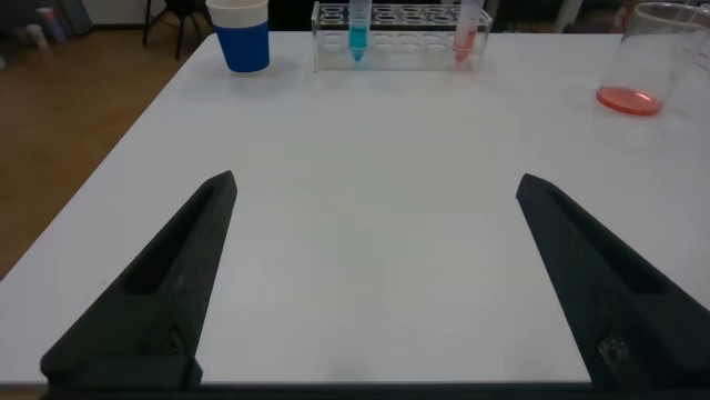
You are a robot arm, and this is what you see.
Question: Looking at this photo, would you say the spot at pixel 158,150 is nearer to the camera than the spot at pixel 175,198? Reply YES or NO.
Answer: NO

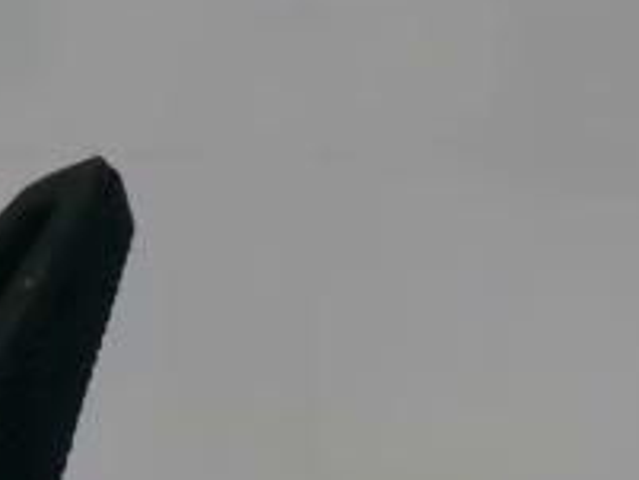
Question: Looking at this photo, would you say the spot at pixel 370,344 is nearer to the camera than the spot at pixel 265,27? Reply YES or NO.
Answer: YES

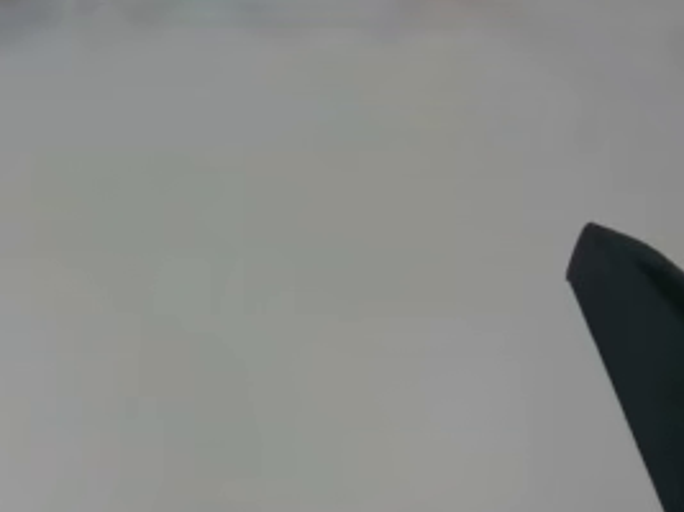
Question: Looking at this photo, would you say the spot at pixel 306,451 is nearer to the camera than the spot at pixel 185,234? Reply YES or NO.
Answer: YES

